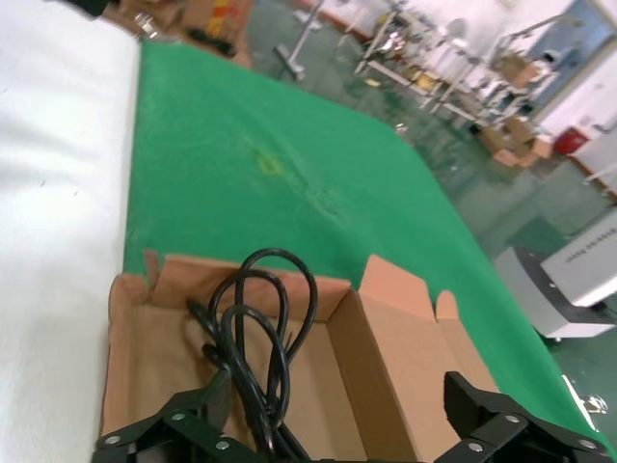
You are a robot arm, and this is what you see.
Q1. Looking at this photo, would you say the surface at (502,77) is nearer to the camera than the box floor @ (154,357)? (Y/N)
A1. N.

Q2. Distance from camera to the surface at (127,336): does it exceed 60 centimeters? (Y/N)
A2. N.

